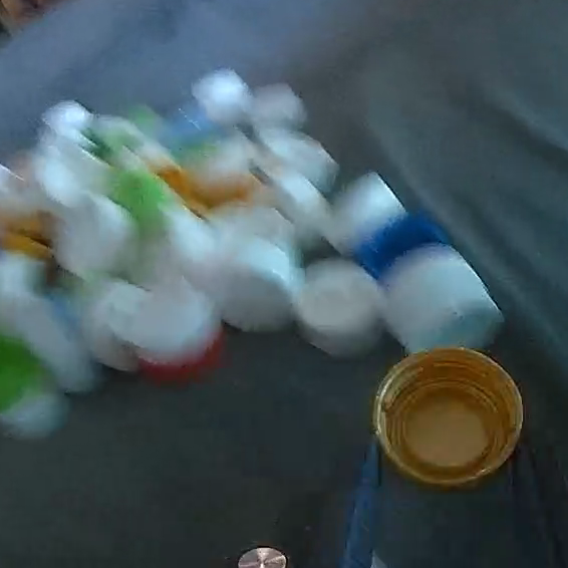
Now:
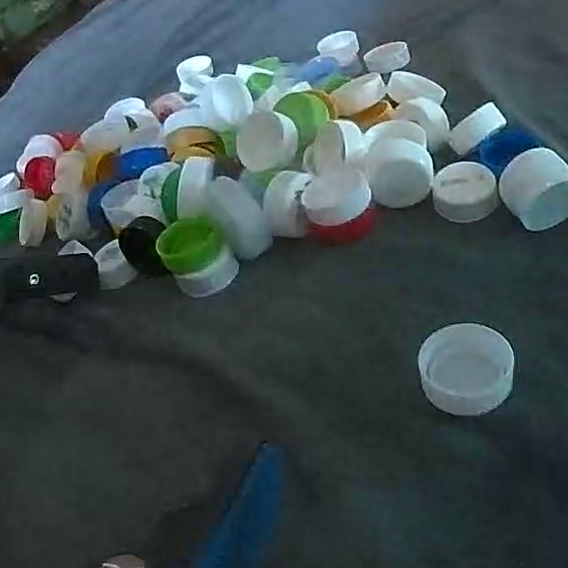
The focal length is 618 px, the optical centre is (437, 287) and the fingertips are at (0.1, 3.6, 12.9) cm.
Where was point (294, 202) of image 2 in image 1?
[113, 328]
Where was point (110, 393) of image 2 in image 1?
out of view
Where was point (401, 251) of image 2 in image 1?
[252, 397]
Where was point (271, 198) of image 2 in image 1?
[90, 320]
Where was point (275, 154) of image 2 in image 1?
[104, 256]
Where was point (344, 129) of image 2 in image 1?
[182, 228]
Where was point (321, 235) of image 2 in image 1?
[151, 373]
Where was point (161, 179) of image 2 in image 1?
out of view
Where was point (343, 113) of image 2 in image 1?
[197, 195]
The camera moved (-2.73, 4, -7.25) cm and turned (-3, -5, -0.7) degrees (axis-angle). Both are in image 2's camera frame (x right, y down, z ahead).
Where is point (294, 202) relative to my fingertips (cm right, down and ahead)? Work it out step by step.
Same point in image 1: (113, 328)
Lens distortion: too large to triangulate
Depth by eye ~ 26.5 cm
Right of the camera ~ -6.3 cm
Down from the camera ~ -3.8 cm
From the fingertips = (right, down, depth) - fingertips = (-6.3, -3.8, 26.5) - (0.1, 3.6, 12.9) = (-6.4, -7.4, 13.6) cm
Would closing now pinch that exact spot? no
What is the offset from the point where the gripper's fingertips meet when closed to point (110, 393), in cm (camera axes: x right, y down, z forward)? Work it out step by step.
Same point in image 1: out of view, so can't triangulate
Depth by eye ~ 23.1 cm
Right of the camera ~ -13.7 cm
Down from the camera ~ 4.5 cm
From the fingertips = (right, down, depth) - fingertips = (-13.7, 4.5, 23.1) - (0.1, 3.6, 12.9) = (-13.8, 0.9, 10.2) cm
Would closing now pinch that exact spot? no
